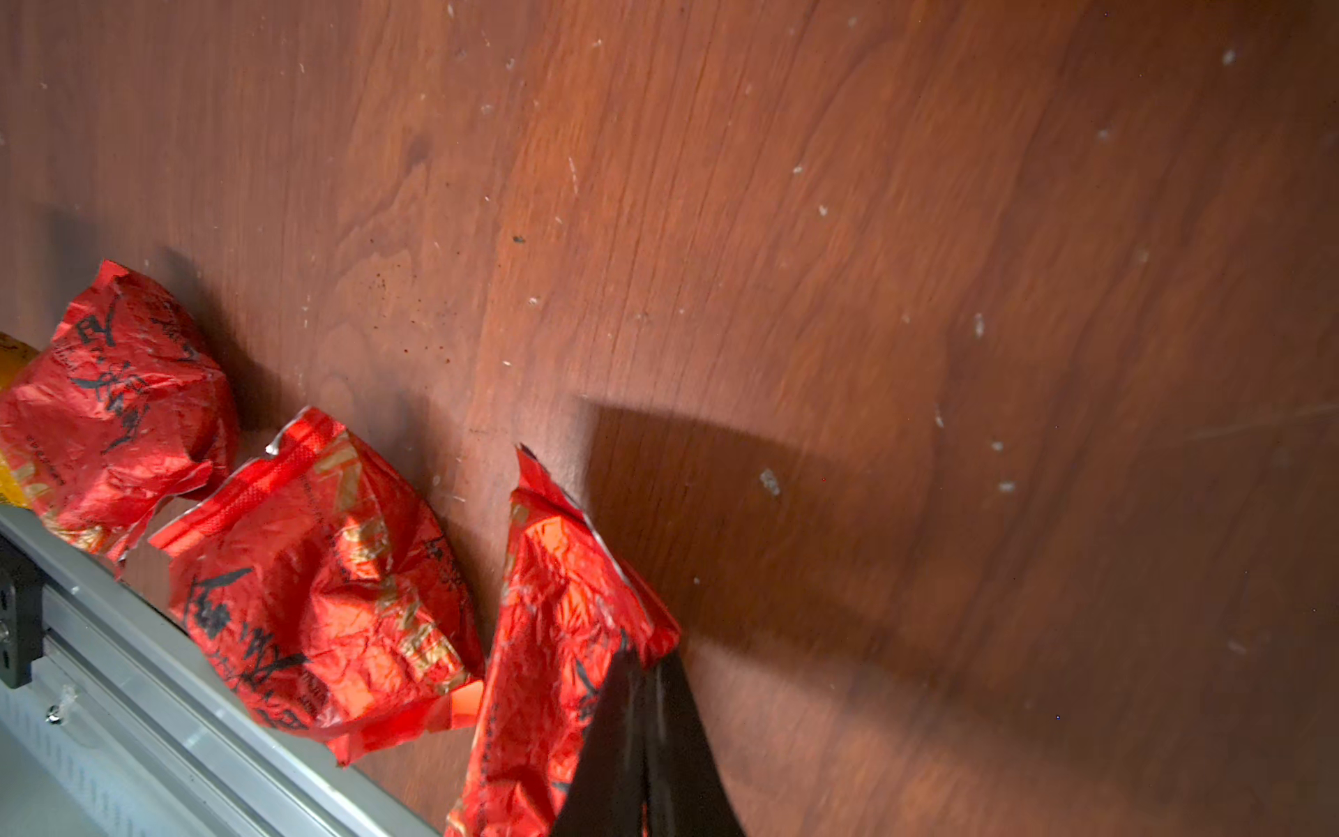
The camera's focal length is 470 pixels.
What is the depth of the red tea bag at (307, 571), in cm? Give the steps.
Physical size ≈ 8.1 cm
Edges: (229, 477), (439, 729)
Apparent size = sqrt((439 - 229)^2 + (729 - 477)^2) = 328 px
Depth = focal length * physical size / apparent size = 470 * 8.1 / 328 = 11.6 cm
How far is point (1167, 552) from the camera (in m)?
0.09
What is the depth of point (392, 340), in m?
0.14
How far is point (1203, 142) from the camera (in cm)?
7.7
